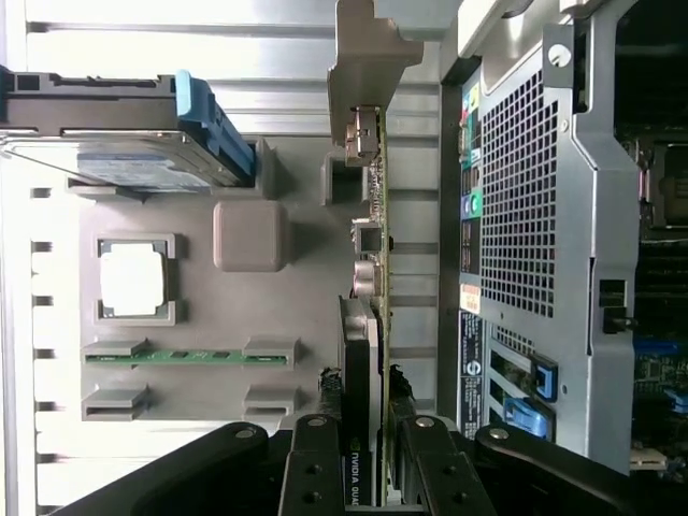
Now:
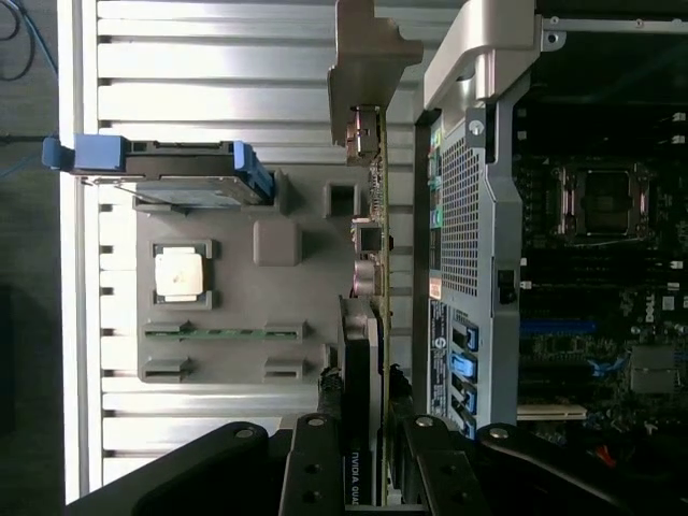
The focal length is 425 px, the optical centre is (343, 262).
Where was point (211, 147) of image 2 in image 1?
[143, 85]
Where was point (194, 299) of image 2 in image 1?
[152, 312]
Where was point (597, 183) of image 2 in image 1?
[678, 161]
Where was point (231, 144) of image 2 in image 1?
[173, 79]
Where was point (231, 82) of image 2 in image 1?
[206, 30]
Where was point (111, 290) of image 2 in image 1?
[48, 300]
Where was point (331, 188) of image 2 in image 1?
[332, 165]
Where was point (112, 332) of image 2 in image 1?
[50, 354]
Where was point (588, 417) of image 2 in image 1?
[667, 466]
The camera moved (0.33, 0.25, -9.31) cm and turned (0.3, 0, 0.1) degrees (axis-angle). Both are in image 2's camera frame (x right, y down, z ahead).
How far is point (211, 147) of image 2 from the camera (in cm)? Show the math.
Match in image 1: (143, 85)
Lens distortion: small
With the camera's turn undone = (143, 85) rotated by (-0.3, 0, -0.1) degrees = (143, 88)
Shift in x = 143 - 211 = -68 px
Pixels from centre = 143 - 343 = -200 px
Depth = (focal length · move right - pixels from centre · move ahead) / shift = (425 · 0.33 - (-200) · (-9.31)) / (-68) = (140.25 - 1862) / (-68) = -1721.75 / (-68) = 25.3 cm
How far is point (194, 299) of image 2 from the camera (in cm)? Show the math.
Match in image 1: (152, 312)
Lens distortion: small
With the camera's turn undone = (152, 312) rotated by (-0.3, 0, -0.1) degrees = (152, 315)
Shift in x = 152 - 194 = -42 px
Pixels from centre = 152 - 343 = -191 px
Depth = (focal length · move right - pixels from centre · move ahead) / shift = (425 · 0.33 - (-191) · (-9.31)) / (-42) = (140.25 - 1778.21) / (-42) = -1637.96 / (-42) = 39.0 cm
